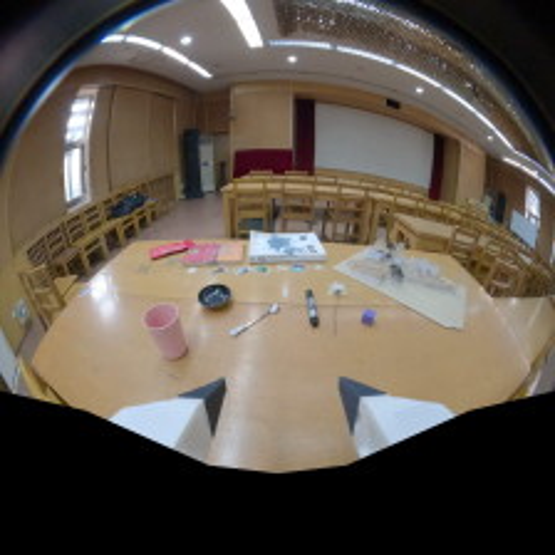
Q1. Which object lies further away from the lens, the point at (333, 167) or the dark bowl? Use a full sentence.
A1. Between the point at (333, 167) and the dark bowl, the greater distance from the camera belongs to the point at (333, 167).

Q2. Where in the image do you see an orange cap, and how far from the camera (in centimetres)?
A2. This image doesn't seem to have an orange cap in it.

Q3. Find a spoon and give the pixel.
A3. (253, 320)

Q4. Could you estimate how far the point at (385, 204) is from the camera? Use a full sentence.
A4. Relative to the camera, the point at (385, 204) sits at a depth of 230.5 centimeters.

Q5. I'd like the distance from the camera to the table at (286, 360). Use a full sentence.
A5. The image puts the table at (286, 360) at a depth of 42.5 centimeters.

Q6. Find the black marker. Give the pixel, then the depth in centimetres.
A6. (310, 308), 54.6 centimeters

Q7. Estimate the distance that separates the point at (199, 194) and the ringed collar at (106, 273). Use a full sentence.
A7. This image doesn't seem to have a ringed collar in it.

